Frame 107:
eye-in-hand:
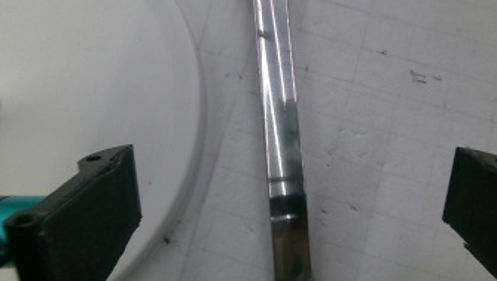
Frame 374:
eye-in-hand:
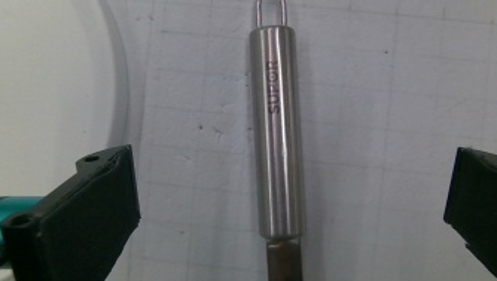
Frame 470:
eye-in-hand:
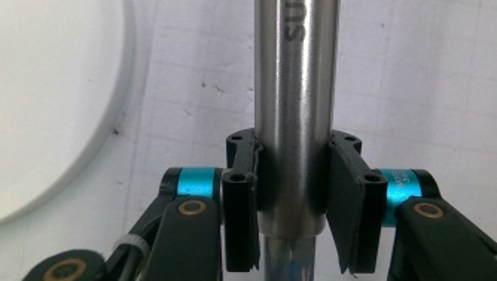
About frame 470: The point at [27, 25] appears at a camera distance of 164 mm.
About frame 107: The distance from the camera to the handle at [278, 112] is 155 mm.
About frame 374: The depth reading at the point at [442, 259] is 160 mm.
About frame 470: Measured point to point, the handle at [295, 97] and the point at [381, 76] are 116 mm apart.
